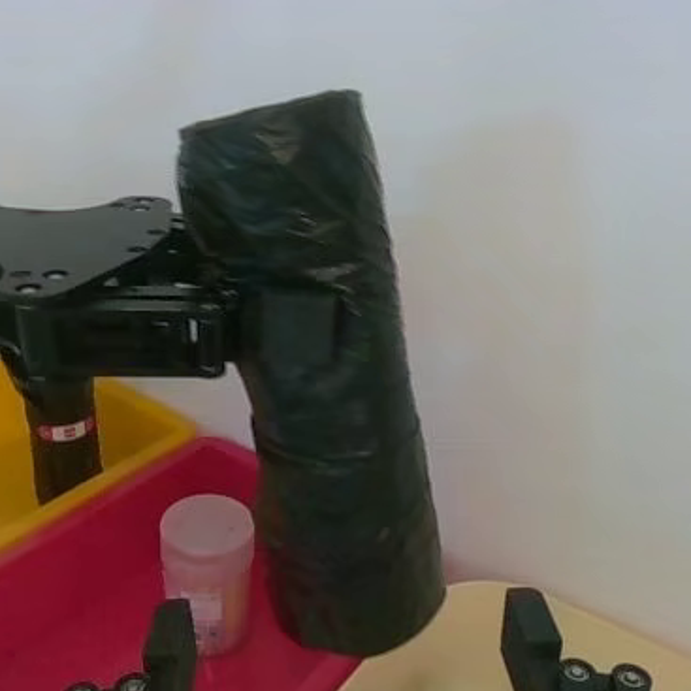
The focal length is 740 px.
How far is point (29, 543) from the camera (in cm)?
38.2
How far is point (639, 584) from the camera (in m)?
0.358
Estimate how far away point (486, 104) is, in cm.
30.4
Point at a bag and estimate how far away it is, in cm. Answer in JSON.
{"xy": [326, 433], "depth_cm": 19.2}
